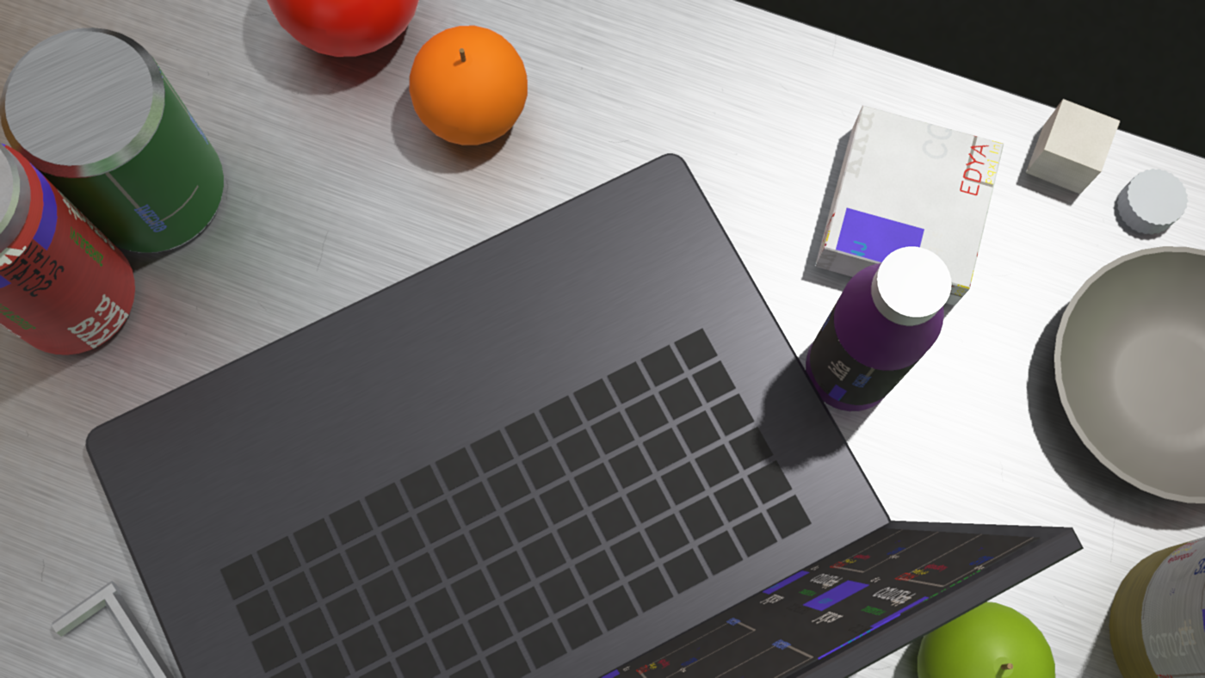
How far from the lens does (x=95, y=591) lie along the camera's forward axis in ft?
2.145

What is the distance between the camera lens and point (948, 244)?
67.3 centimetres

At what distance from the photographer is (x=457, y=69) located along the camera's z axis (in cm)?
66.8

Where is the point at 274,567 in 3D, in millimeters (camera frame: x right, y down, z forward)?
(-157, 110, 644)

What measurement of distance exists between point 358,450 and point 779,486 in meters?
0.207

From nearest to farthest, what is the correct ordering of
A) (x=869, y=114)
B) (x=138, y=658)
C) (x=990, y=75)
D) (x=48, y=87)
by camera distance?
1. (x=48, y=87)
2. (x=138, y=658)
3. (x=869, y=114)
4. (x=990, y=75)

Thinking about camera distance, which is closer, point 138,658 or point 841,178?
point 138,658

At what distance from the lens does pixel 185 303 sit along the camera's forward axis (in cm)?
69.3

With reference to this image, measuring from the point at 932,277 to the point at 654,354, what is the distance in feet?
0.552

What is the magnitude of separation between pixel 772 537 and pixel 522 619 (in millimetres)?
127

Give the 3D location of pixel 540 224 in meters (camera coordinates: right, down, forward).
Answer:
(-0.032, -0.059, 0.693)

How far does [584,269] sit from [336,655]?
0.736ft

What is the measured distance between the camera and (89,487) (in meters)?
0.667

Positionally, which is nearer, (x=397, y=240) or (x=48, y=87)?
(x=48, y=87)

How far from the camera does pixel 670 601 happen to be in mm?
642

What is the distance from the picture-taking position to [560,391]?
0.670 meters

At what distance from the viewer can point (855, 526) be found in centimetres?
65.3
